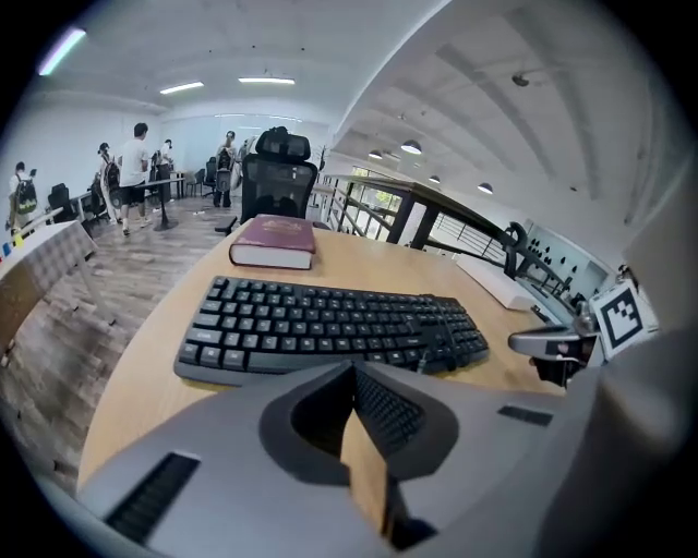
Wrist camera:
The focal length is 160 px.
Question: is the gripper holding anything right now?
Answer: no, the gripper isn't holding anything.

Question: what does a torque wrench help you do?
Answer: it helps you tighten a bolt or nut to a set amount of torque.

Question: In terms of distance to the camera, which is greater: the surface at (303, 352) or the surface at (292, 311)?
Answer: The surface at (292, 311).

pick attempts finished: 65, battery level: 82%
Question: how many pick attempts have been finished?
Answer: 65 pick attempts have been finished.

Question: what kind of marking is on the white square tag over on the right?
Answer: a blocky black and white pattern

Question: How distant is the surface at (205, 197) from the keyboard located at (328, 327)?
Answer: 219.4 inches.

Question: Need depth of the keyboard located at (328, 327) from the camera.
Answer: 7.1 inches.

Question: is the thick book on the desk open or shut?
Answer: the book is shut.

